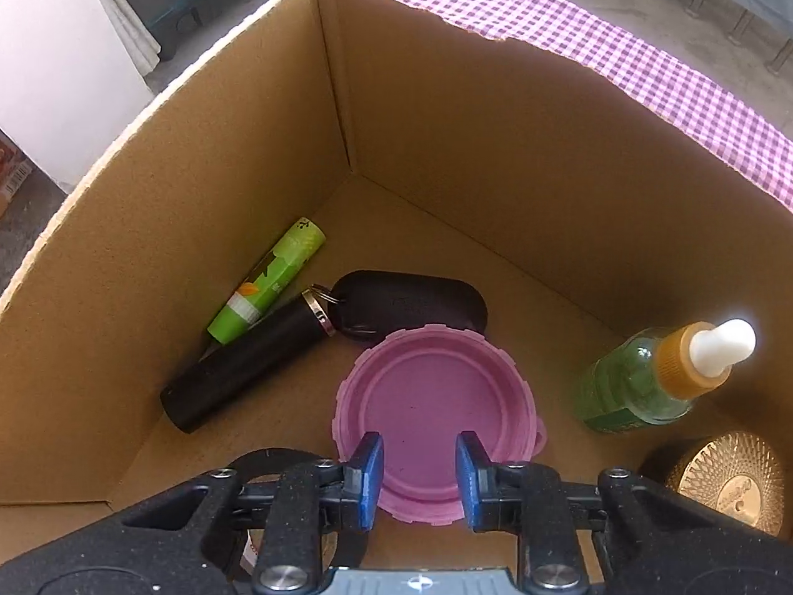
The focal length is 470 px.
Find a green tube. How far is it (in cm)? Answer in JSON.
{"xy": [269, 280], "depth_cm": 18.6}
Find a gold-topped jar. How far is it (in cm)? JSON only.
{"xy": [731, 484], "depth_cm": 13.4}
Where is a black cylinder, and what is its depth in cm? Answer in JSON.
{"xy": [250, 364], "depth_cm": 17.4}
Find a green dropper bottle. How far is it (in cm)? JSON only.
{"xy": [643, 387], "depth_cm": 13.3}
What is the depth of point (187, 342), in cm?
17.3
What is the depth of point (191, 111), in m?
0.11
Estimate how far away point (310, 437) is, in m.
0.18
